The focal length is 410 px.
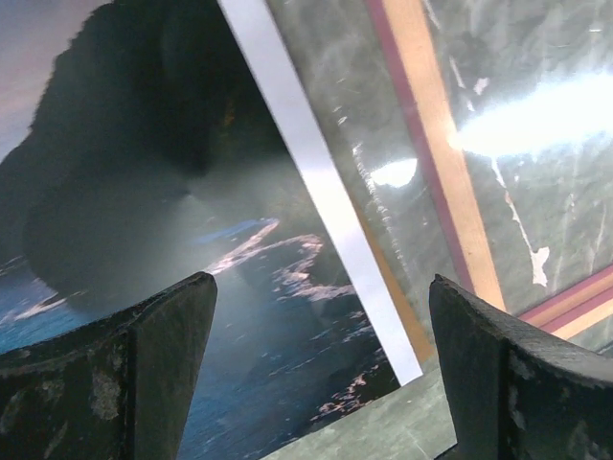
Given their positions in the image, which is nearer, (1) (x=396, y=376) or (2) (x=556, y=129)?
(2) (x=556, y=129)

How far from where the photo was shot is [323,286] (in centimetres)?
22.8

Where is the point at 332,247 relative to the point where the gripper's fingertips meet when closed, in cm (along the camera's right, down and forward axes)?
(0.9, -0.9, 6.9)

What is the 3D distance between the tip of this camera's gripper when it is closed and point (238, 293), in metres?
0.082

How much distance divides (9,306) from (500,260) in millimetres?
264

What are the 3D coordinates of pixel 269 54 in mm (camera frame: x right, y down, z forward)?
(-15, -73, 173)

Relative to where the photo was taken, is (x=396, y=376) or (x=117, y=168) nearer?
(x=117, y=168)

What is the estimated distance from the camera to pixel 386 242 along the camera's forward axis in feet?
0.749

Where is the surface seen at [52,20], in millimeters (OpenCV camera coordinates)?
(-91, -75, 154)

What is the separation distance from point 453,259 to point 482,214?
0.104 feet

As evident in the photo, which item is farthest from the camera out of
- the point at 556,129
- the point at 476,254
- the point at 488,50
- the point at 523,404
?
the point at 476,254

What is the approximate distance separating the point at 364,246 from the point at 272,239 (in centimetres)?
5.0

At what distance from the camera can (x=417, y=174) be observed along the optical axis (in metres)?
0.213

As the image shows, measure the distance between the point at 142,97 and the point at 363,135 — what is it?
3.85 inches

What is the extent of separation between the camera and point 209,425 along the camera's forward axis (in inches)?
10.08

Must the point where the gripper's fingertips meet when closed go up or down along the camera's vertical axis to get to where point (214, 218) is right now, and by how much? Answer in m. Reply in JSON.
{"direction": "up", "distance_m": 0.024}

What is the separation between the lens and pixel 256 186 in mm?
196

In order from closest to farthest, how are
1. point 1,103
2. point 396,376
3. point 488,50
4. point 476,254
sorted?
point 1,103 → point 488,50 → point 476,254 → point 396,376

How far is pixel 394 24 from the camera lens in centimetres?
17.9

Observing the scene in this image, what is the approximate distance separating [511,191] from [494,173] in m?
0.018

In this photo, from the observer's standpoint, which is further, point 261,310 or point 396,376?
point 396,376

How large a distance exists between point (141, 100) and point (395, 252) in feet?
0.482

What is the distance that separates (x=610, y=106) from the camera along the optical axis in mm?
219

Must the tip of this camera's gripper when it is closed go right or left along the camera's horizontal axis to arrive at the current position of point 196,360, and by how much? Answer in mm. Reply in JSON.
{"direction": "left", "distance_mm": 40}

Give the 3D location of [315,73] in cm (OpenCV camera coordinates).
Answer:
(0.4, -6.9, 18.2)

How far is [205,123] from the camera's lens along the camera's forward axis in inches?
7.06

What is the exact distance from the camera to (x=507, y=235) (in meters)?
0.244
